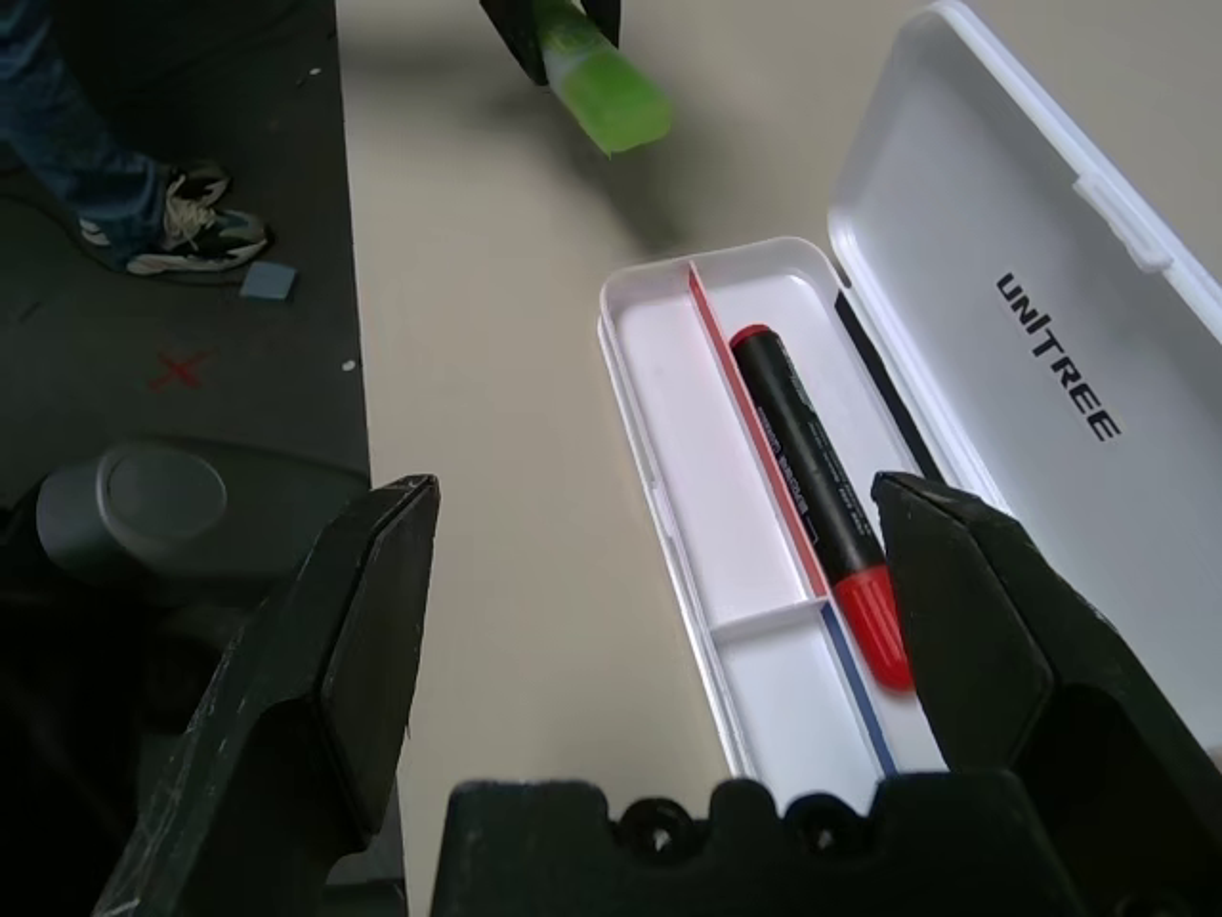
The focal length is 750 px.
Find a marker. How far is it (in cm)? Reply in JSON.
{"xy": [833, 516], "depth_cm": 21.9}
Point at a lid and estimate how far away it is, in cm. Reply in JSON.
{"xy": [1041, 319], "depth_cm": 19.0}
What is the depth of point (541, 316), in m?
0.280
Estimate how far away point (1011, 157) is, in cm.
18.9
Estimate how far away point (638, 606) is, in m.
0.223
